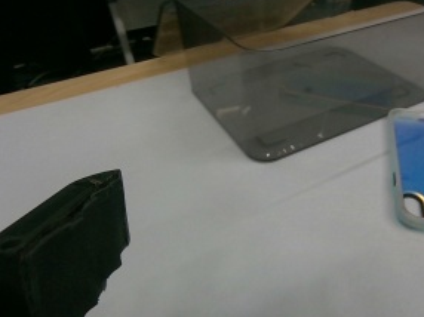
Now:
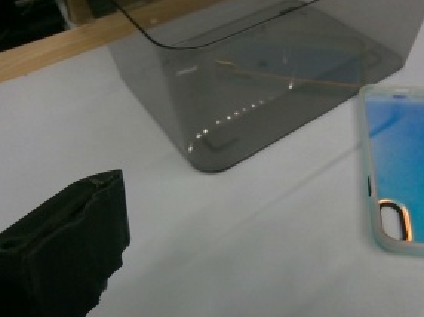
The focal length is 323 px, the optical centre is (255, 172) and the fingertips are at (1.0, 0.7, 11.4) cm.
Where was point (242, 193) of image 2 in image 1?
[286, 179]
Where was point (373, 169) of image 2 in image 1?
[399, 169]
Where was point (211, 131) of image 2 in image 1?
[264, 132]
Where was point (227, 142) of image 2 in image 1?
[277, 141]
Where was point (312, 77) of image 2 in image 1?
[350, 100]
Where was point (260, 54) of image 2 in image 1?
[306, 82]
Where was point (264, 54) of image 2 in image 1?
[310, 82]
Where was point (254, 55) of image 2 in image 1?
[302, 83]
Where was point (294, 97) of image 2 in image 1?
[334, 114]
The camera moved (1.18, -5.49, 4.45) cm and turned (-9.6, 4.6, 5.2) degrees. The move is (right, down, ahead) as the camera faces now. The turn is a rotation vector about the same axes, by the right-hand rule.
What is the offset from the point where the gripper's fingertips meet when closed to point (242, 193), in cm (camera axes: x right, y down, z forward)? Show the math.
In image 1: (286, 179)
Lens distortion: small
Without the rotation = (286, 179) rotated by (9.6, -4.6, -5.2) degrees = (258, 123)
Parallax in y = 123 − 193 = -70 px
Pixels from centre = 123 − 172 = -49 px
Depth = (focal length × move down − pixels from centre × move ahead) / parallax = (323 × (-5.49) − (-49) × 4.45) / (-70) = (-1773.27 − (-218.05)) / (-70) = -1555.22 / (-70) = 22.2 cm
Right of the camera = (x − centre x) × depth / focal length = (242 − 255) × 22.2 / 323 = -0.9 cm
Down from the camera = (y − centre y) × depth / focal length = (193 − 172) × 22.2 / 323 = 1.4 cm
From the fingertips = (right, down, depth) − fingertips = (-0.9, 1.4, 22.2) − (1.0, 0.7, 11.4) = (-1.9, 0.7, 10.8) cm
Between the fingers? no
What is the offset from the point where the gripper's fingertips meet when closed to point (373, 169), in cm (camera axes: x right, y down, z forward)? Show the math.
In image 1: (399, 169)
Lens distortion: small
Without the rotation = (399, 169) rotated by (9.6, -4.6, -5.2) degrees = (368, 103)
Parallax in y = 103 − 169 = -66 px
Pixels from centre = 103 − 172 = -69 px
Depth = (focal length × move down − pixels from centre × move ahead) / parallax = (323 × (-5.49) − (-69) × 4.45) / (-66) = (-1773.27 − (-307.05)) / (-66) = -1466.22 / (-66) = 22.2 cm
Right of the camera = (x − centre x) × depth / focal length = (373 − 255) × 22.2 / 323 = 8.1 cm
Down from the camera = (y − centre y) × depth / focal length = (169 − 172) × 22.2 / 323 = -0.2 cm
From the fingertips = (right, down, depth) − fingertips = (8.1, -0.2, 22.2) − (1.0, 0.7, 11.4) = (7.1, -0.9, 10.8) cm
Between the fingers? no
